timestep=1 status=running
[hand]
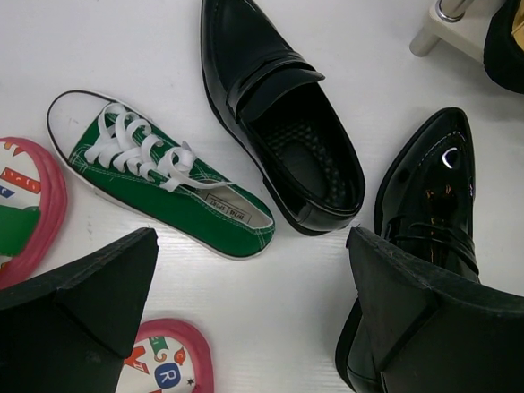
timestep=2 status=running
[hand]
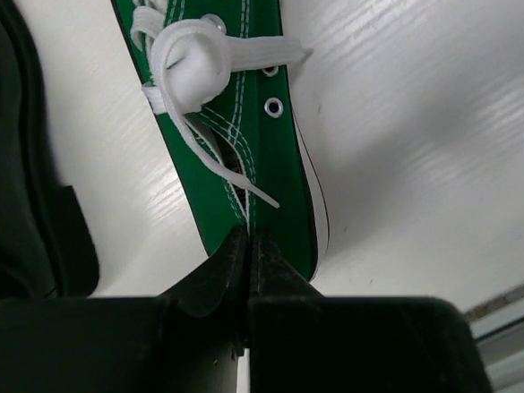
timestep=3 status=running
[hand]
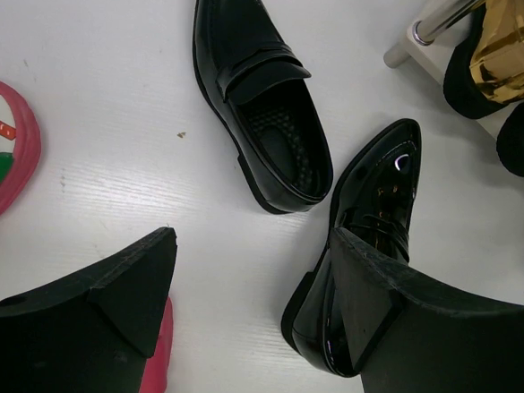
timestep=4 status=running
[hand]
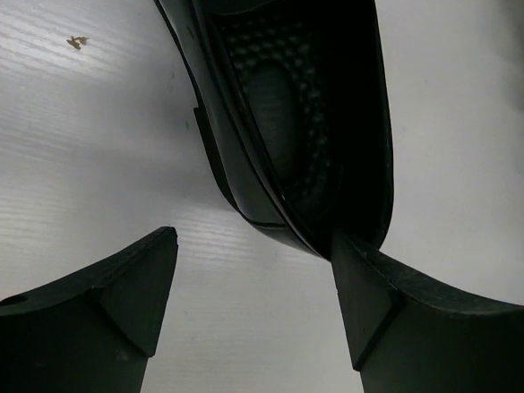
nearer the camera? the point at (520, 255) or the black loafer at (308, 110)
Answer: black loafer at (308, 110)
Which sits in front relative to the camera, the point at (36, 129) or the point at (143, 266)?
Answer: point at (143, 266)
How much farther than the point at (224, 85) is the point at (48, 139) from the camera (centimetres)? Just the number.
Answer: 4.1
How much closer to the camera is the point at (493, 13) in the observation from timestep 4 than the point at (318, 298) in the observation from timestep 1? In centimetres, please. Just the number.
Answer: 8.7
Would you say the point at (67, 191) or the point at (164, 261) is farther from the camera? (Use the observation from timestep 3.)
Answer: point at (67, 191)
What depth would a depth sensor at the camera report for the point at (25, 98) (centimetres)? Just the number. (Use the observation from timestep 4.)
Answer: 18.0
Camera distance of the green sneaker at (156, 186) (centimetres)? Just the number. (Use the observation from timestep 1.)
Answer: 32.7
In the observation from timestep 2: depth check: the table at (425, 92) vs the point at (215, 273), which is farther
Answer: table at (425, 92)
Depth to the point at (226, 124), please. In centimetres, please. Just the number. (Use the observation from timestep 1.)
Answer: 37.1
